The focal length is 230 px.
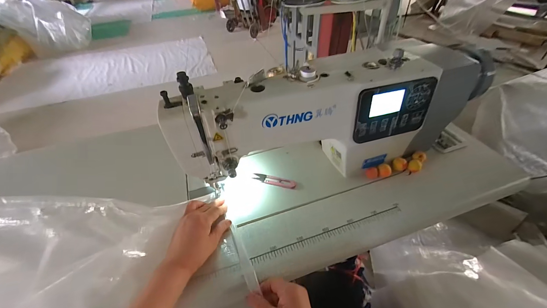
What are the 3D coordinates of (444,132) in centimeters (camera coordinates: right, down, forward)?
(43.2, -5.3, 59.0)

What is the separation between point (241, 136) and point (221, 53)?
2.634 meters

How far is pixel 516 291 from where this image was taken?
0.563 m

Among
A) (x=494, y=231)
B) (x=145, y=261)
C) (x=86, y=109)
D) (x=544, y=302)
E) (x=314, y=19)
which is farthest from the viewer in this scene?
(x=86, y=109)

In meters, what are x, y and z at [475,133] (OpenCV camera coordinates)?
(1.219, -0.123, 1.410)

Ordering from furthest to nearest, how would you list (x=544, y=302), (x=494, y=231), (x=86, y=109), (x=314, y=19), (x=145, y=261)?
(x=86, y=109) > (x=314, y=19) > (x=494, y=231) > (x=544, y=302) > (x=145, y=261)

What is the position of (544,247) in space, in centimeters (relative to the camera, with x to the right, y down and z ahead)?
(90.4, 31.1, 78.0)

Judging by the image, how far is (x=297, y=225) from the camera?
437mm

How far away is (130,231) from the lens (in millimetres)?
375

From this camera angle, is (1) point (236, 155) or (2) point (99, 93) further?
(2) point (99, 93)

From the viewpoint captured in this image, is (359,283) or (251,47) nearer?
(359,283)

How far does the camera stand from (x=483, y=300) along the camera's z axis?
1.894 ft

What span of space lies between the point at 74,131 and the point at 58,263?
229.7 cm

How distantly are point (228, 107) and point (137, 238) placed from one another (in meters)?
0.259

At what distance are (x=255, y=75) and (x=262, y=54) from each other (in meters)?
2.385

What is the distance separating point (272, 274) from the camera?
0.385 meters

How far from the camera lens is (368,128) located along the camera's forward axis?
0.412 m

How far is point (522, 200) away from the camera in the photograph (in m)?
0.850

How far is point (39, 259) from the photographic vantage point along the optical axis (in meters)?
0.337

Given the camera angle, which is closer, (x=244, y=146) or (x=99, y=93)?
(x=244, y=146)

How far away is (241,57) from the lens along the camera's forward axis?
2578 mm

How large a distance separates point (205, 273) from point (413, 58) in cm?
51.8

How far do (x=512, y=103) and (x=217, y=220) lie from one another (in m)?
1.570
